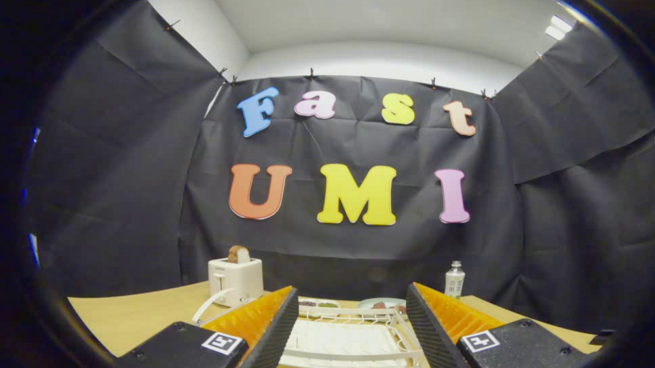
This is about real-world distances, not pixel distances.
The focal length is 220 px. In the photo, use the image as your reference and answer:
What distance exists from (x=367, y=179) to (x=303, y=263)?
53.6 cm

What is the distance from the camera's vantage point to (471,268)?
0.796 meters

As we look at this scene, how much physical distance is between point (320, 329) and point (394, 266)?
0.540 m

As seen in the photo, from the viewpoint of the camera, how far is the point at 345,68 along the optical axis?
4.748 ft

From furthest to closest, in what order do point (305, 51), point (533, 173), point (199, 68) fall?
1. point (305, 51)
2. point (199, 68)
3. point (533, 173)

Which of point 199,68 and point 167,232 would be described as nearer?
point 167,232

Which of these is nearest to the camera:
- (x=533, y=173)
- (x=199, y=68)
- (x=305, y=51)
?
(x=533, y=173)

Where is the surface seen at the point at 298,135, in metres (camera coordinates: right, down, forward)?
(-0.151, -0.288, 1.111)

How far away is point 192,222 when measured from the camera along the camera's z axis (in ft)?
3.071

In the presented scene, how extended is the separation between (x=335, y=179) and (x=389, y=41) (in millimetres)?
1729

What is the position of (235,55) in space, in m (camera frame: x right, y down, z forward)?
(-0.909, -1.396, 1.559)

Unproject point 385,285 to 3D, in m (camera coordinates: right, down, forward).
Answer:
(0.242, 0.506, 0.830)

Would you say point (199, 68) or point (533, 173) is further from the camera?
point (199, 68)

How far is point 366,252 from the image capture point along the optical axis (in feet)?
2.942

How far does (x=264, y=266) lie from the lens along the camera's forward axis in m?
0.895

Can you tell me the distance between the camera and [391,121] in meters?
1.130

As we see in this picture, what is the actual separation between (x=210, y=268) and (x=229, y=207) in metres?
0.495

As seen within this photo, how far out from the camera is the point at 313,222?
963 mm

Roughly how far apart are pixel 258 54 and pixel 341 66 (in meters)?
0.958

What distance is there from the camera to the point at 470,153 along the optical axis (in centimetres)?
100.3

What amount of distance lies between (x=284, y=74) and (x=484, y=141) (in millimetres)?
1432

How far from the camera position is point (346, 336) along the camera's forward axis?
38.4 cm

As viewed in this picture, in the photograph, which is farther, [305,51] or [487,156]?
[305,51]
